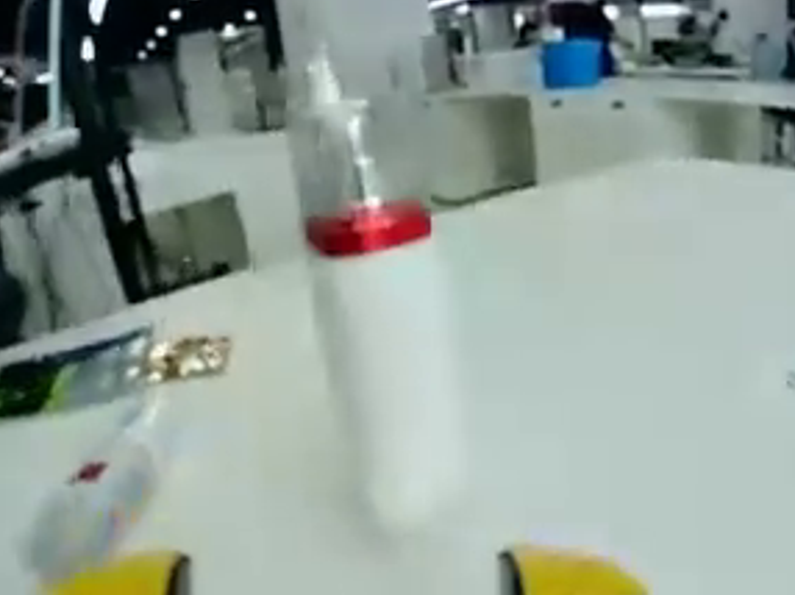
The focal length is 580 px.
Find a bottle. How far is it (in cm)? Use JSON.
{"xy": [382, 298], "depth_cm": 18.1}
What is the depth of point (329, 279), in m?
0.18
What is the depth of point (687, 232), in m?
0.50
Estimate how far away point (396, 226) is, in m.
0.18
